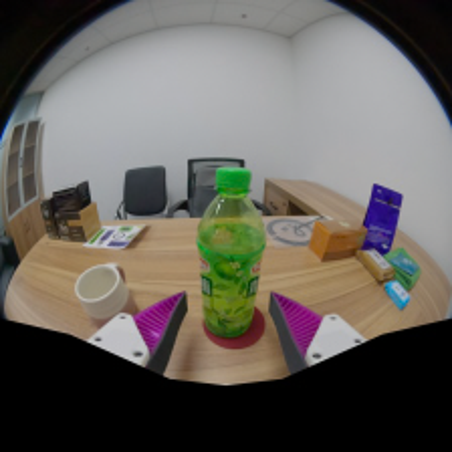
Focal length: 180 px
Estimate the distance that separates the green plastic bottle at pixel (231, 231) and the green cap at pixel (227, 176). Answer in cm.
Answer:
4.2 cm
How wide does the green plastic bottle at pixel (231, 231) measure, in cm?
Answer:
5.2 cm
